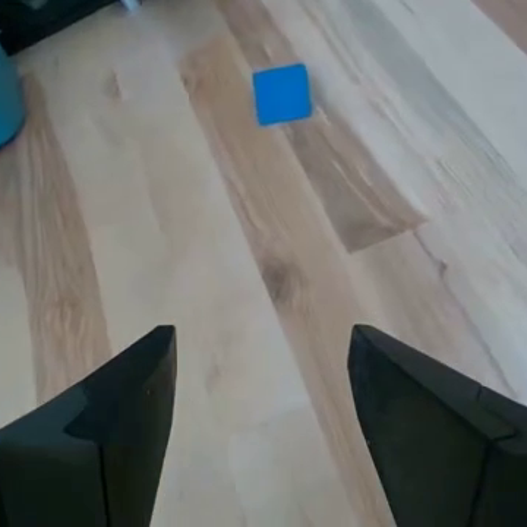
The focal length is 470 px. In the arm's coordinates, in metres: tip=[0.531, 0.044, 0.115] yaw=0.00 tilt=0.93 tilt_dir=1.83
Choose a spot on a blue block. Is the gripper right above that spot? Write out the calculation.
Blue block: pixel (281, 82)
Spot straight below the gripper: (329, 437)
Error right in the image ≈ -0.003 m
Error up in the image ≈ 0.191 m
Image right, in the arm's axes = (cos(yaw), sin(yaw)) = (cos(0.00), sin(0.00)) = (1.000, 0.000)
Image up, in the arm's axes = (-sin(yaw), cos(yaw)) = (0.000, 1.000)
Move = error right · image right + error up · image up = -0.003 · (1.000, 0.000) + 0.191 · (0.000, 1.000) = (-0.003, 0.191) m
New position = tip + move = (0.531, 0.044) + (-0.003, 0.191) = (0.528, 0.235) m
Length of the move = √((-0.003)² + 0.191²) = 0.191 m
Lined up (within 0.02 m)? 0.191 ≥ 0.02, so no
